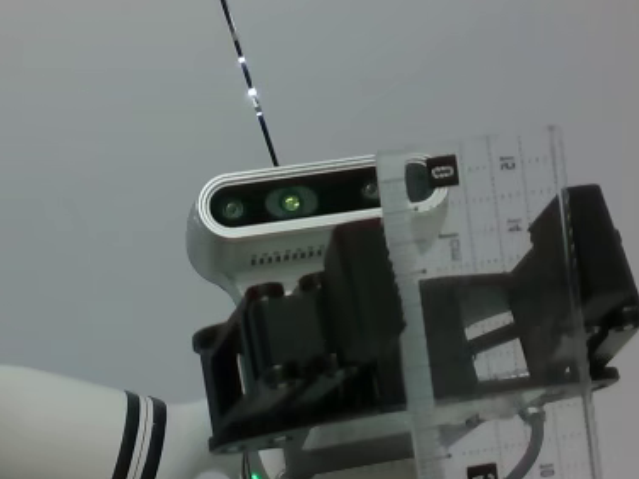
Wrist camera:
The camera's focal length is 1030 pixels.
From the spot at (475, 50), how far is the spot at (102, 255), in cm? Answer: About 32.8 cm.
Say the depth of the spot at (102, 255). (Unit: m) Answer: About 0.782 m.
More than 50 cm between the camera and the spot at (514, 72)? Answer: Yes.
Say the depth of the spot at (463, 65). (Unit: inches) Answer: About 31.5 in.
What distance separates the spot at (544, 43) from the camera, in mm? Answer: About 802 mm.
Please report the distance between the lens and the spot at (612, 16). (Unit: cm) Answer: About 80.4 cm.
